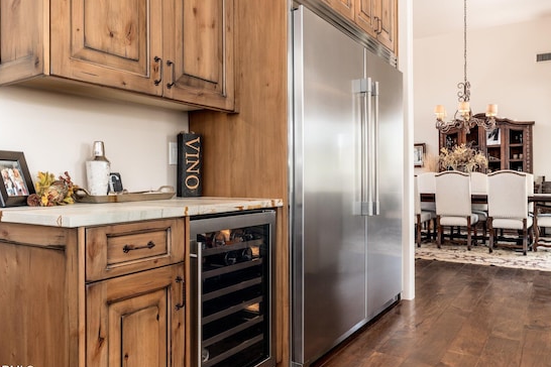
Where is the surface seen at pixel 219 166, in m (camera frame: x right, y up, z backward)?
(-0.30, 0.09, -2.35)

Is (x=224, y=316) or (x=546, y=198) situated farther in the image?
(x=546, y=198)

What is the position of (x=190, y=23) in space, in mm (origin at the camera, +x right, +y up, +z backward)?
(-391, 735, -2028)

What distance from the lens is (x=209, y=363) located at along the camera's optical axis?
180 cm

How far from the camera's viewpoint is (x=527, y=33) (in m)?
7.49

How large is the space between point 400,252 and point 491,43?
19.8 ft

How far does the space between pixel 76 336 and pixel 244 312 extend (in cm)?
84

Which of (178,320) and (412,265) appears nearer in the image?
(178,320)

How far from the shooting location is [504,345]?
2.59 metres

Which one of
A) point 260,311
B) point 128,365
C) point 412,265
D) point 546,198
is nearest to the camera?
point 128,365

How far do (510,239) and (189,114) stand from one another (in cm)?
556

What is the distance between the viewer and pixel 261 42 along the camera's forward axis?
2.20m

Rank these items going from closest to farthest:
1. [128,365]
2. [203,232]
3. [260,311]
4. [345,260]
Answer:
[128,365], [203,232], [260,311], [345,260]

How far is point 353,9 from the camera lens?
2832mm

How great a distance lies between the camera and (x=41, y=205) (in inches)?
66.7

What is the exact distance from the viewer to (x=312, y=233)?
2.22 m

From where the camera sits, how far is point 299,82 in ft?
6.97

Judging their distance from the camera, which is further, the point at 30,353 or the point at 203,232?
the point at 203,232

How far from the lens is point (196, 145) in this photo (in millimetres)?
2357

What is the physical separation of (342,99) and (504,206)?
13.0 ft

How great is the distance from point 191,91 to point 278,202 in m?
0.66

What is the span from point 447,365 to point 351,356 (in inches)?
19.7

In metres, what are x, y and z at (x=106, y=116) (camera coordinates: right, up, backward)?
(-0.79, 0.32, -2.09)
